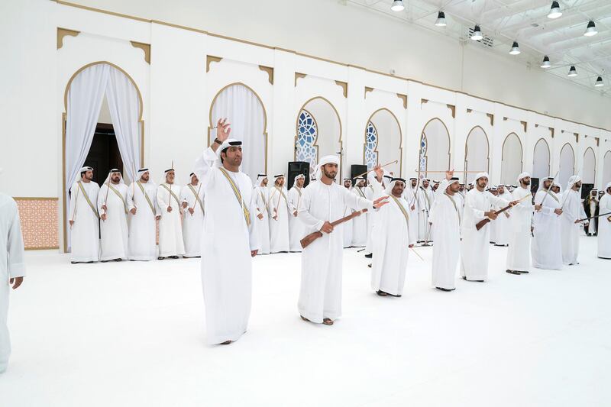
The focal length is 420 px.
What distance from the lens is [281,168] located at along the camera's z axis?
8812mm

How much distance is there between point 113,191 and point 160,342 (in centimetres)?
398

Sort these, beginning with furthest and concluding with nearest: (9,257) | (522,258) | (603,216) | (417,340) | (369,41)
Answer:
(369,41), (603,216), (522,258), (417,340), (9,257)

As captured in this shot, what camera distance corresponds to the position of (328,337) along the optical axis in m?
3.24

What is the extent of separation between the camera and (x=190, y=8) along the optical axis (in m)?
8.25

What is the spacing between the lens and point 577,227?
7047 millimetres

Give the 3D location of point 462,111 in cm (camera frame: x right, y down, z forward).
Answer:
(459, -268, 1220)

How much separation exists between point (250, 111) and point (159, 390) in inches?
269

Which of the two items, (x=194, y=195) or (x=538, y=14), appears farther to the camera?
(x=538, y=14)

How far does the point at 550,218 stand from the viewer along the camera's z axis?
6.50 meters

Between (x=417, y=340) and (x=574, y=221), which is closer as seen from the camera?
(x=417, y=340)

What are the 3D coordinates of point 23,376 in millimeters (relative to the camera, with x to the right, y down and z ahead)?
(-1663, 1021, 2457)

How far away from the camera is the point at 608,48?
14430mm

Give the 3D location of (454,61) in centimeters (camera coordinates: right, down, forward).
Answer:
(462, -442, 1298)

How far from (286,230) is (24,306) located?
4.54 m

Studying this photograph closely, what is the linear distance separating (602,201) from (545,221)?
236cm

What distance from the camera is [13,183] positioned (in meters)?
6.33

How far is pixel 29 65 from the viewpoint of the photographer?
21.0 ft

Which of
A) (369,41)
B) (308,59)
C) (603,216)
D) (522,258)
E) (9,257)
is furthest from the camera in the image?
(369,41)

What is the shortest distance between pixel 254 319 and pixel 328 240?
938 mm

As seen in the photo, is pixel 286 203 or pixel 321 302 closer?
pixel 321 302

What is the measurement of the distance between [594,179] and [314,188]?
60.3ft

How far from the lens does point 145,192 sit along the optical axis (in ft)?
21.7
